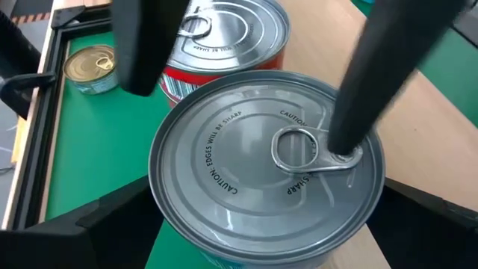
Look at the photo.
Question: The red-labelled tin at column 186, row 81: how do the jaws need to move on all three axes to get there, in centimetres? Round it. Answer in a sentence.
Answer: To land the fingertips on the red-labelled tin at column 186, row 81, translate the gripper 4 centimeters to the left, 4 centimeters up and 3 centimeters forward.

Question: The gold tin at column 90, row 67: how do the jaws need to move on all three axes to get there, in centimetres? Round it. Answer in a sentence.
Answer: To land the fingertips on the gold tin at column 90, row 67, translate the gripper 25 centimeters to the left, 3 centimeters up and 31 centimeters forward.

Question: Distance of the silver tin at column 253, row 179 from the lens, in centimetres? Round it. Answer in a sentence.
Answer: The silver tin at column 253, row 179 has a depth from the camera of 8 centimeters.

